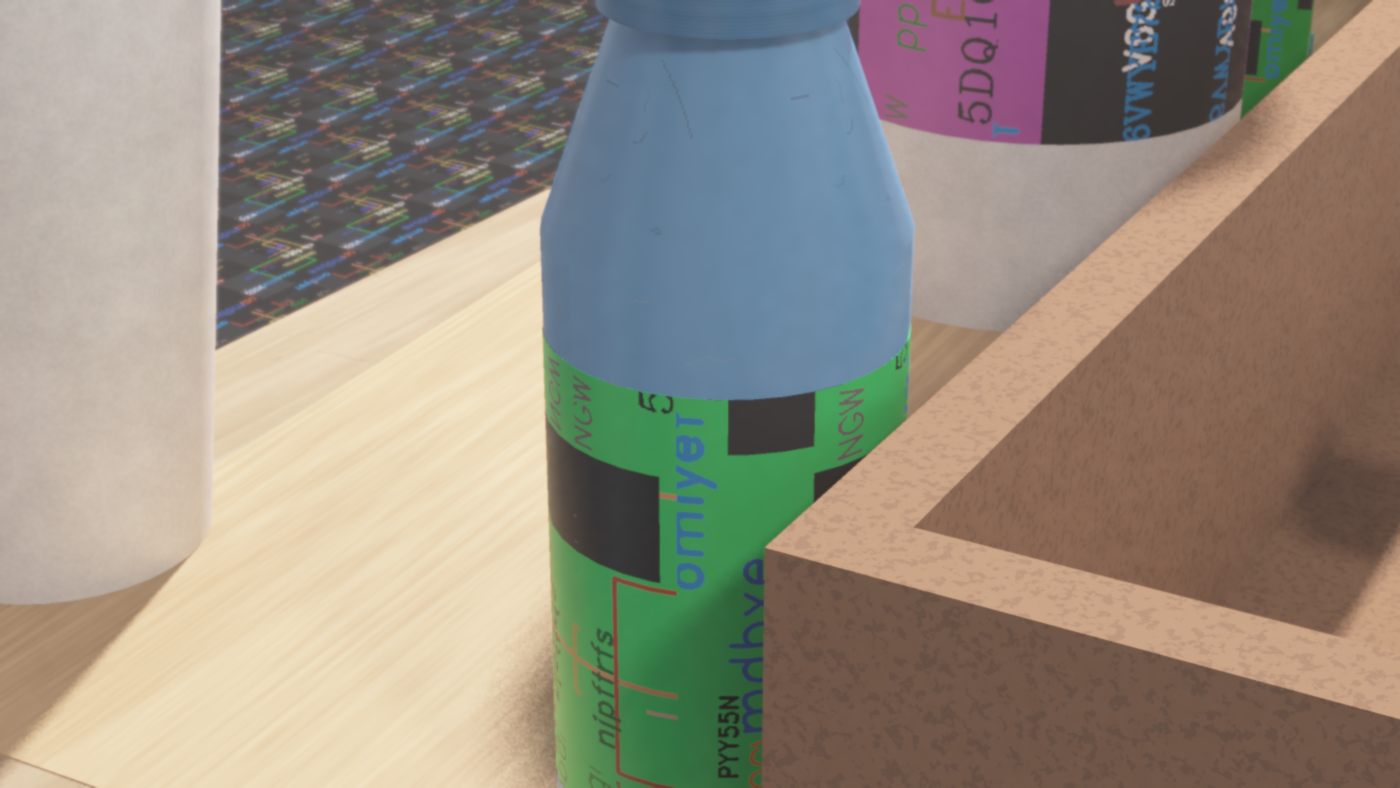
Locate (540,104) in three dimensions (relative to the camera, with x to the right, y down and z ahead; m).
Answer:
(-0.203, -0.369, 2.966)

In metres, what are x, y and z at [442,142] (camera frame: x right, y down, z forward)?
(-0.314, -0.306, 2.832)

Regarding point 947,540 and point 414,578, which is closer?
point 947,540

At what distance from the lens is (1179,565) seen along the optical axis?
336 mm

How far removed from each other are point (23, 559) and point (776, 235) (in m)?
0.17

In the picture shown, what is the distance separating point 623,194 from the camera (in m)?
0.26

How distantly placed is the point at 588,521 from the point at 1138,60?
0.21m

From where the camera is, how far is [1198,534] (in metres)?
0.34

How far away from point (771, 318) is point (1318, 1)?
480 mm

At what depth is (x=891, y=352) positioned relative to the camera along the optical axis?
27.0 centimetres

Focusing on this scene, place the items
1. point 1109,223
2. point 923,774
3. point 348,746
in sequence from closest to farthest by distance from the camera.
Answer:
point 923,774
point 348,746
point 1109,223

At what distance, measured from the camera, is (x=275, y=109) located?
2949 millimetres

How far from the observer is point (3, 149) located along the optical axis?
13.07 inches

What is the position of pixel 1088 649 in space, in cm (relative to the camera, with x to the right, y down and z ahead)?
(3.7, 2.4, 22.0)

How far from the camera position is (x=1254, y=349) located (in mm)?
348

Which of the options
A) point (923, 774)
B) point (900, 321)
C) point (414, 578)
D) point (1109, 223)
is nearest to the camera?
point (923, 774)

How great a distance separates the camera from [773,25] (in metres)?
0.25

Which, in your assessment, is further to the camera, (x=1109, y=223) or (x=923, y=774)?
(x=1109, y=223)

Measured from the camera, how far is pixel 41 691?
34.9 centimetres

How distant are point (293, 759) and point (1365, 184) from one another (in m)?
0.20

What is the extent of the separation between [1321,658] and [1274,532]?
17.5 centimetres

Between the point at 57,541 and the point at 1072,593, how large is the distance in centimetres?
19.7
